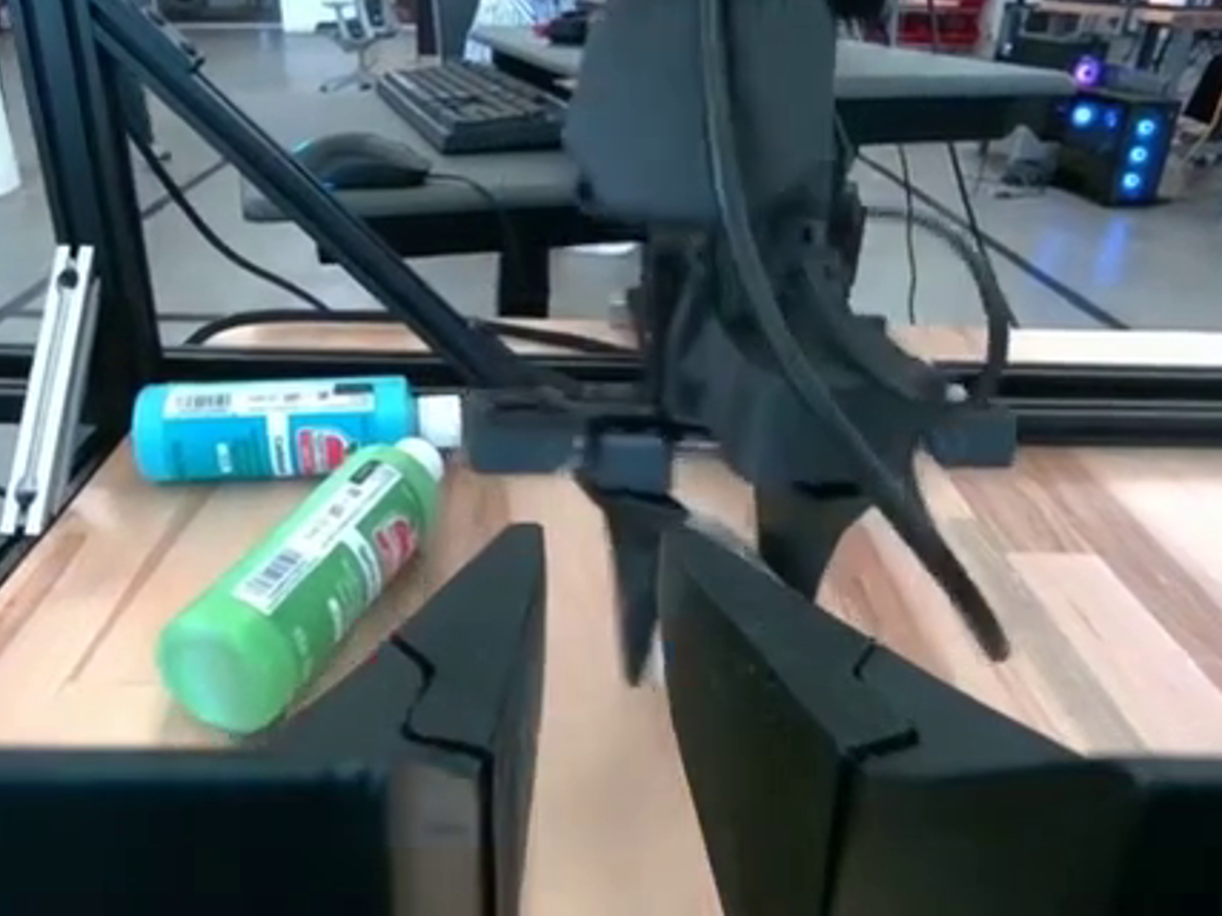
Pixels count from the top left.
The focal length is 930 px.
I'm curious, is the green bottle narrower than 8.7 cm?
Yes.
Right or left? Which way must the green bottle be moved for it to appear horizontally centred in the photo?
Right.
